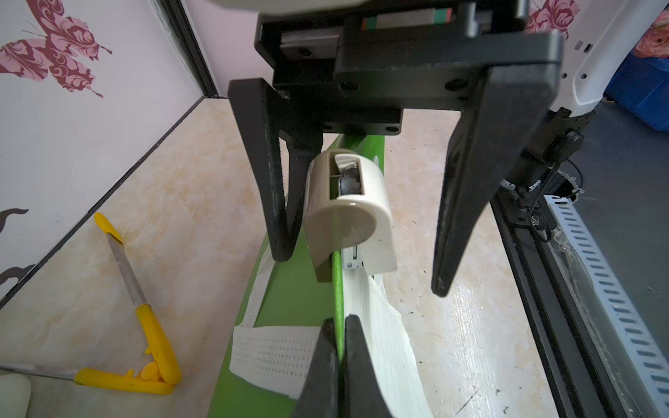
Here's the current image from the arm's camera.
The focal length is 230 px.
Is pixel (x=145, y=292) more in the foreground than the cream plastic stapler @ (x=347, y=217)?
Nope.
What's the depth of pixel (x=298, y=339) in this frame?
4.6 in.
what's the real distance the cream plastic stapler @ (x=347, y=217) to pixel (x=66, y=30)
26.1 in.
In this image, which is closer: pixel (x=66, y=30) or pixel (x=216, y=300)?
Pixel (x=216, y=300).
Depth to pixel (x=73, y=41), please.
17.0 in.
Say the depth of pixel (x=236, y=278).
13.5 in.
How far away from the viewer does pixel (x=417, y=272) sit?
13.3 in.
